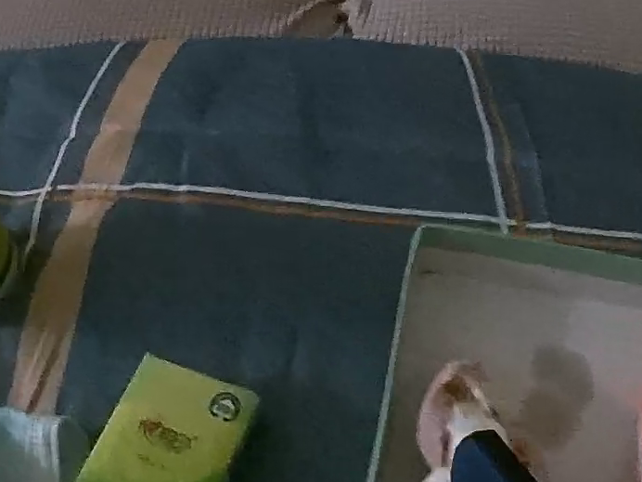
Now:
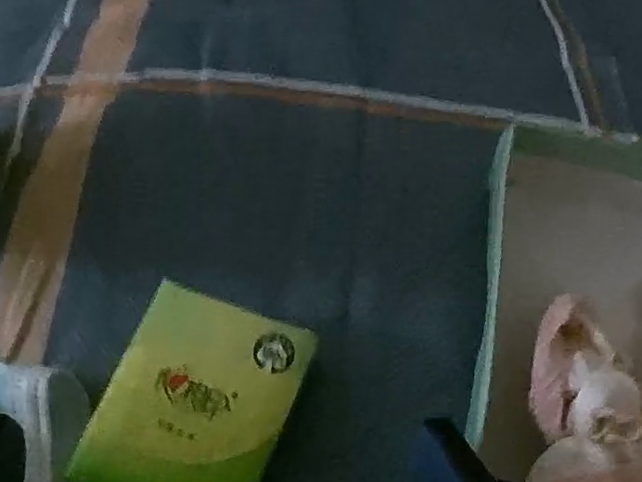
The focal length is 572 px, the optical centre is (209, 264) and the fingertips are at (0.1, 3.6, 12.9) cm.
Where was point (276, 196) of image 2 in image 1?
[235, 286]
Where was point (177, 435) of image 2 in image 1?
[152, 466]
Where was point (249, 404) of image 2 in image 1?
[205, 444]
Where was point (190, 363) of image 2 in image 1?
[163, 414]
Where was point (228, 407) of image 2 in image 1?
[190, 446]
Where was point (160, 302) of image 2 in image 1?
[142, 369]
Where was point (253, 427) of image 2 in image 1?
[208, 460]
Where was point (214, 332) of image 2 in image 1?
[181, 391]
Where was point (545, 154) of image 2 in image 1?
[455, 249]
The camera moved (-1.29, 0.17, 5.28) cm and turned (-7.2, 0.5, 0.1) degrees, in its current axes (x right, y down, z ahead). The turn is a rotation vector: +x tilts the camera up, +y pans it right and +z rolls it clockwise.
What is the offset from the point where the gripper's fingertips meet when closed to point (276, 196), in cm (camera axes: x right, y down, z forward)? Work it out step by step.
In image 1: (235, 286)
Lens distortion: small
With the camera's turn undone = (235, 286) rotated by (7.2, -0.5, -0.1) degrees = (230, 214)
Shift in x = 230 − 276 = -46 px
Pixels from centre = 230 − 209 = 21 px
Depth = (focal length × move right − pixels from centre × move ahead) / shift = (572 × (-1.29) − 21 × 5.28) / (-46) = (-737.88 − 110.88) / (-46) = -848.76 / (-46) = 18.5 cm
Right of the camera = (x − centre x) × depth / focal length = (276 − 209) × 18.5 / 572 = 2.2 cm
Down from the camera = (y − centre y) × depth / focal length = (196 − 264) × 18.5 / 572 = -2.2 cm
Offset = (right, down, depth) − fingertips = (2.2, -2.2, 18.5) − (0.1, 3.6, 12.9) = (2.1, -5.8, 5.6) cm
Would the fingertips close on that exact spot? no
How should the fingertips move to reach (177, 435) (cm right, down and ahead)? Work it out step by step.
In image 1: (152, 466)
Lens distortion: too large to triangulate
Estimated depth ≈ 13.6 cm
Right of the camera = (x − centre x) × depth / focal length = (177 − 209) × 13.6 / 572 = -0.8 cm
Down from the camera = (y − centre y) × depth / focal length = (435 − 264) × 13.6 / 572 = 4.1 cm
Offset = (right, down, depth) − fingertips = (-0.8, 4.1, 13.6) − (0.1, 3.6, 12.9) = (-0.9, 0.5, 0.7) cm
Would the fingertips close on that exact spot? maybe
